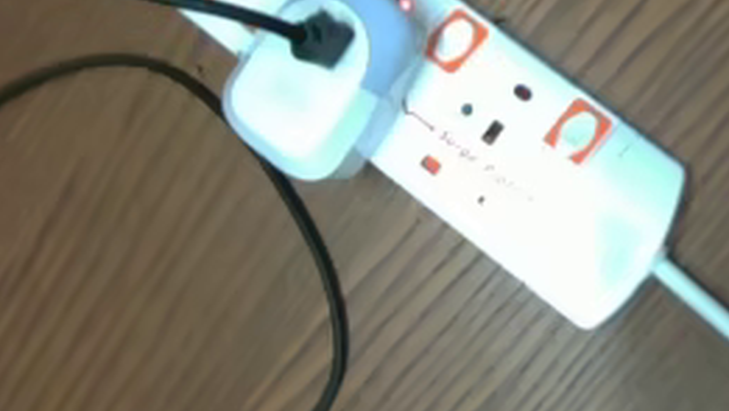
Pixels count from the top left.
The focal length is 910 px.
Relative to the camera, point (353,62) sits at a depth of 29.5 centimetres.
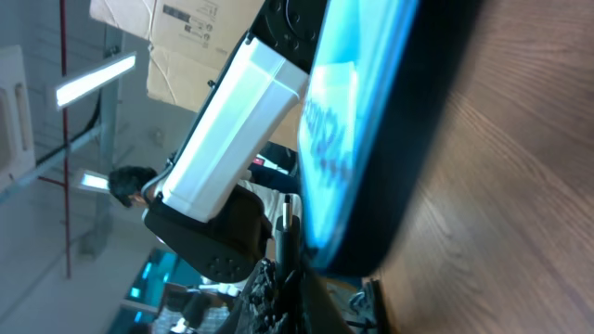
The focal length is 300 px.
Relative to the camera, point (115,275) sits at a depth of 402.3 centimetres.
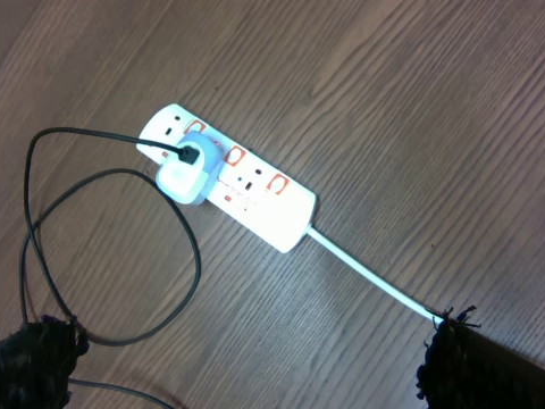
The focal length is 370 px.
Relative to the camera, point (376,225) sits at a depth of 37.1 centimetres.
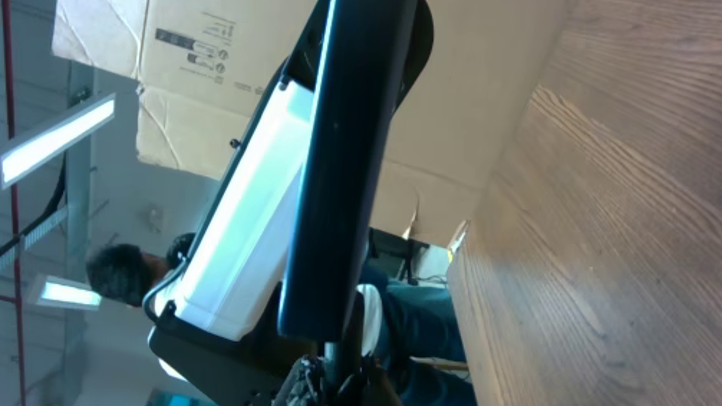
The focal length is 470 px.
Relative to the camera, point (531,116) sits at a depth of 77.0 centimetres.
